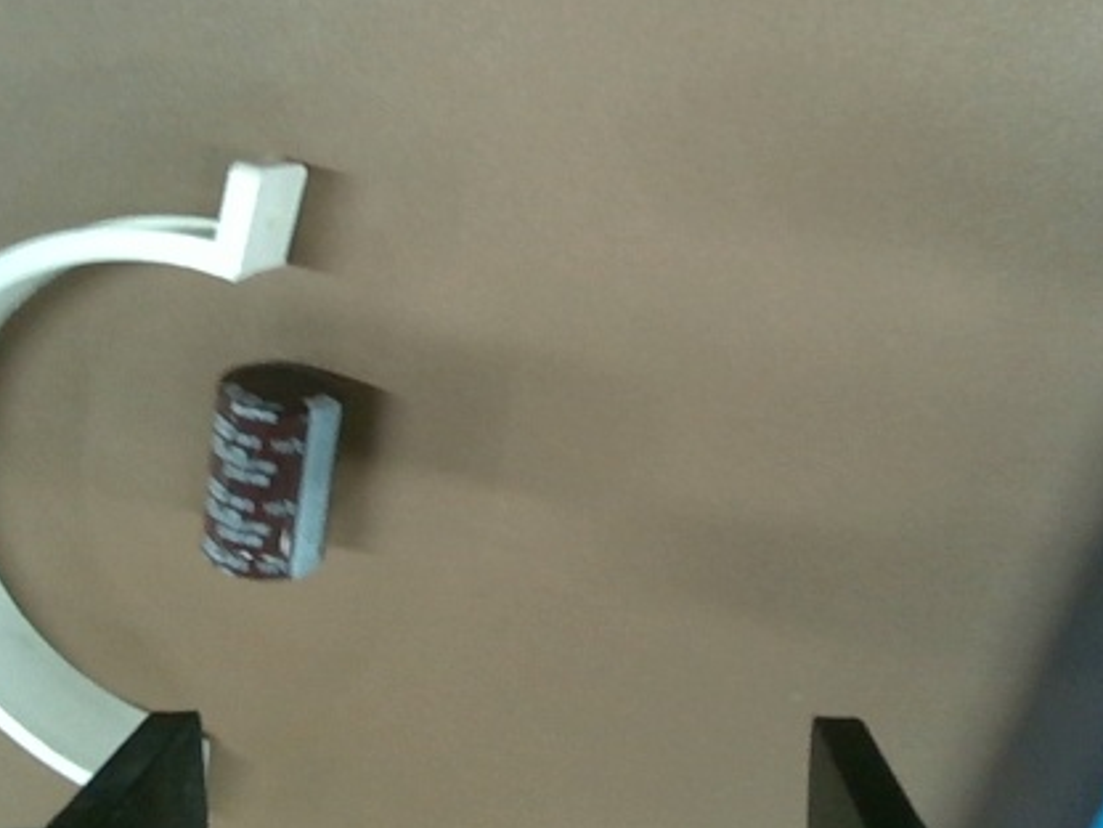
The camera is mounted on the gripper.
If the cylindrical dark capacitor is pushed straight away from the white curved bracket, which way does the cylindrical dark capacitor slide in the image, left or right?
right

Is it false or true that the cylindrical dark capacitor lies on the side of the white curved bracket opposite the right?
false

